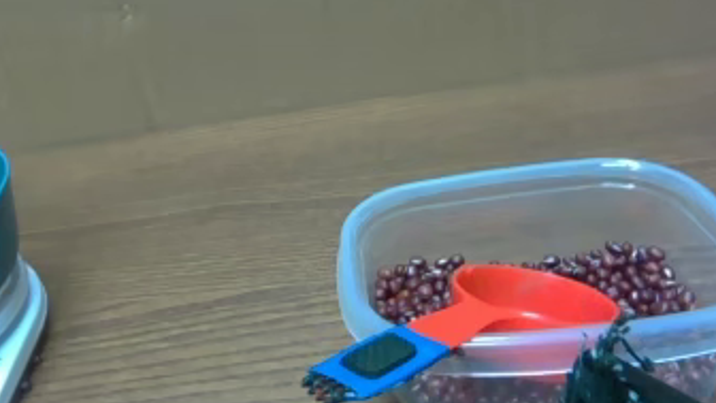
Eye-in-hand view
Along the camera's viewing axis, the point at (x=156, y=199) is twenty-one inches out.
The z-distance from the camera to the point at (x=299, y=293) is sixteen inches.
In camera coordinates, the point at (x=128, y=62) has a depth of twenty-four inches.
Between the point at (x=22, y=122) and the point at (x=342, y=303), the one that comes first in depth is the point at (x=342, y=303).
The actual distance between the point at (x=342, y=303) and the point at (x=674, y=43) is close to eighteen inches.
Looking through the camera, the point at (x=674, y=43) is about twenty-four inches away.
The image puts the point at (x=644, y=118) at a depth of twenty-one inches.
